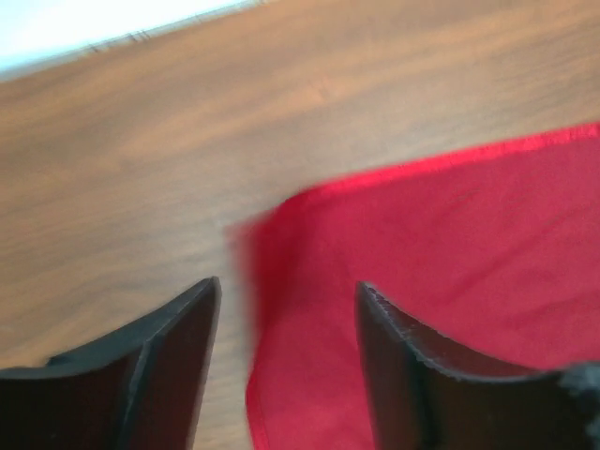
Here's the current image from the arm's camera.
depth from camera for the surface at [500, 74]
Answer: I'd estimate 20.1 cm.
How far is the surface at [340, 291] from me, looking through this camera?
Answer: Its depth is about 20.5 cm.
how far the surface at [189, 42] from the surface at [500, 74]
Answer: Around 17.3 cm, point to point.
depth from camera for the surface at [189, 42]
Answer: The surface at [189, 42] sits about 19.9 cm away.
